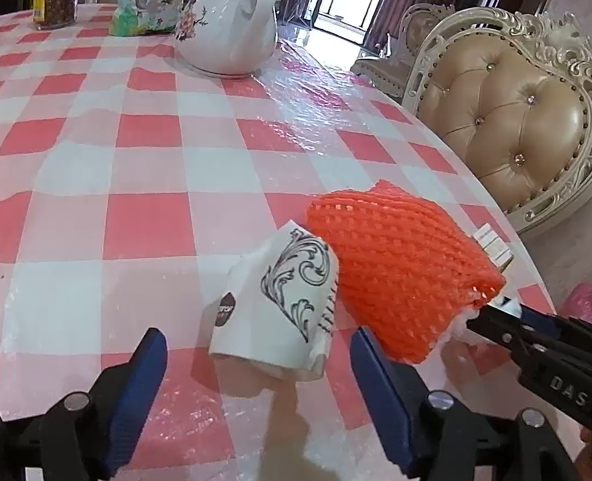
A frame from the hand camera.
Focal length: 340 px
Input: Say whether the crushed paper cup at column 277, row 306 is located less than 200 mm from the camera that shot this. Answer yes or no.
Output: Yes
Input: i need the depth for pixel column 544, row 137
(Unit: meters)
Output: Around 0.490 m
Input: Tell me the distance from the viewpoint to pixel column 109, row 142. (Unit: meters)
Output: Around 0.241 m
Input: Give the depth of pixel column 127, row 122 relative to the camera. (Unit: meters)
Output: Around 0.266 m
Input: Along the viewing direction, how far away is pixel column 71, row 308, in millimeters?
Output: Around 145 mm
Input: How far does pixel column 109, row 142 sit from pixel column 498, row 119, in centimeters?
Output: Around 66.1 cm
